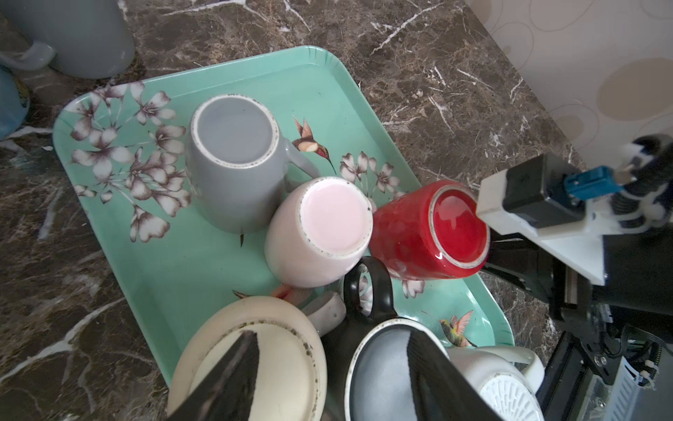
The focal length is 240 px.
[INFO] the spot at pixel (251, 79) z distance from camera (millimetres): 285
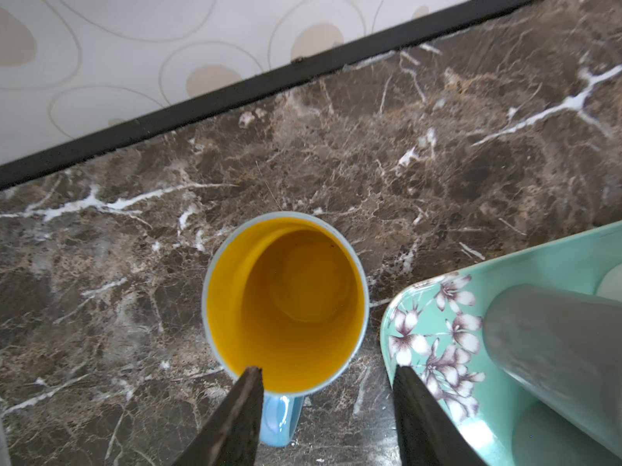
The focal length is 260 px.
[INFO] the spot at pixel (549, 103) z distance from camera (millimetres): 226
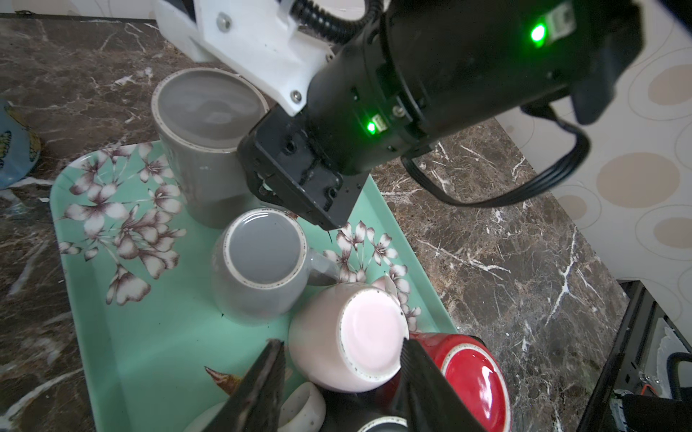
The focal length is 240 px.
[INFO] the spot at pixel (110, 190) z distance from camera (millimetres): 228
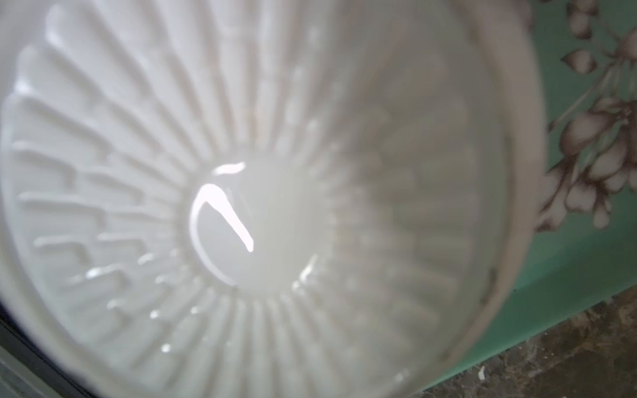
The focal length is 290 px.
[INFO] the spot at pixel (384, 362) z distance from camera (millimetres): 58
